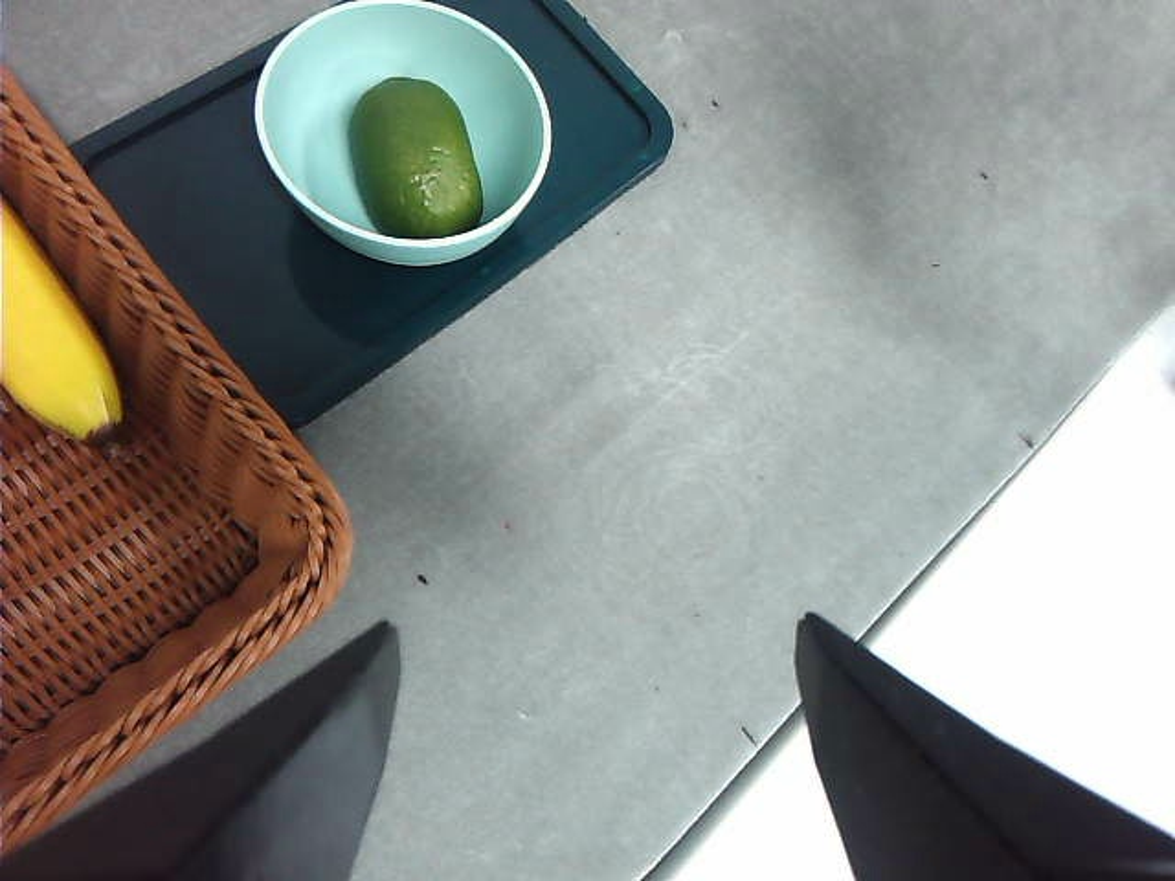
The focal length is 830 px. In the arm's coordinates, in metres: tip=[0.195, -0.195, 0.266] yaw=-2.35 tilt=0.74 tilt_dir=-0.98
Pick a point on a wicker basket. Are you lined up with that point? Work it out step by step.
Wicker basket: pixel (169, 555)
Where the gripper would land if it went straight down: (502, 716)
Offset right in the image ≈ -0.135 m
Offset up in the image ≈ 0.061 m
Image right, in the arm's axes = (cos(yaw), sin(yaw)) = (cos(-2.35), sin(-2.35)) = (-0.703, -0.711)
Image up, in the arm's axes = (-sin(yaw), cos(yaw)) = (0.711, -0.703)
Move = offset right × image right + offset up × image up = -0.135 × (-0.703, -0.711) + 0.061 × (0.711, -0.703) = (0.138, 0.053) m
Goal = tip + move = (0.195, -0.195) + (0.138, 0.053) = (0.333, -0.142) m
Length of the move = √(0.138² + 0.053²) = 0.148 m
Lined up (within 0.02 m)? 0.148 ≥ 0.02, so no
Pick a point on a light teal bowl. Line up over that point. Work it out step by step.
Light teal bowl: pixel (357, 44)
Where the gripper would land if it went straight down: (502, 716)
Offset right in the image ≈ -0.080 m
Offset up in the image ≈ 0.283 m
Image right, in the arm's axes = (cos(yaw), sin(yaw)) = (cos(-2.35), sin(-2.35)) = (-0.703, -0.711)
Image up, in the arm's axes = (-sin(yaw), cos(yaw)) = (0.711, -0.703)
Move = offset right × image right + offset up × image up = -0.080 × (-0.703, -0.711) + 0.283 × (0.711, -0.703) = (0.257, -0.142) m
Goal = tip + move = (0.195, -0.195) + (0.257, -0.142) = (0.452, -0.337) m
Length of the move = √(0.257² + (-0.142)²) = 0.294 m
Lined up before the move (within 0.02 m)? 0.294 ≥ 0.02, so no
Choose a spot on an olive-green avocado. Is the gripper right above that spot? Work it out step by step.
Olive-green avocado: pixel (417, 178)
Where the gripper would land if it went straight down: (502, 716)
Offset right in the image ≈ -0.050 m
Offset up in the image ≈ 0.220 m
Image right, in the arm's axes = (cos(yaw), sin(yaw)) = (cos(-2.35), sin(-2.35)) = (-0.703, -0.711)
Image up, in the arm's axes = (-sin(yaw), cos(yaw)) = (0.711, -0.703)
Move = offset right × image right + offset up × image up = -0.050 × (-0.703, -0.711) + 0.220 × (0.711, -0.703) = (0.192, -0.119) m
Goal = tip + move = (0.195, -0.195) + (0.192, -0.119) = (0.387, -0.314) m
Length of the move = √(0.192² + (-0.119)²) = 0.226 m
Lined up (within 0.02 m)? 0.226 ≥ 0.02, so no
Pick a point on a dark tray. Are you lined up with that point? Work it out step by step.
Dark tray: pixel (307, 312)
Where the gripper would land if it went straight down: (502, 716)
Offset right in the image ≈ -0.096 m
Offset up in the image ≈ 0.174 m
Image right, in the arm's axes = (cos(yaw), sin(yaw)) = (cos(-2.35), sin(-2.35)) = (-0.703, -0.711)
Image up, in the arm's axes = (-sin(yaw), cos(yaw)) = (0.711, -0.703)
Move = offset right × image right + offset up × image up = -0.096 × (-0.703, -0.711) + 0.174 × (0.711, -0.703) = (0.191, -0.054) m
Goal = tip + move = (0.195, -0.195) + (0.191, -0.054) = (0.386, -0.249) m
Length of the move = √(0.191² + (-0.054)²) = 0.198 m
Lined up (within 0.02 m)? 0.198 ≥ 0.02, so no
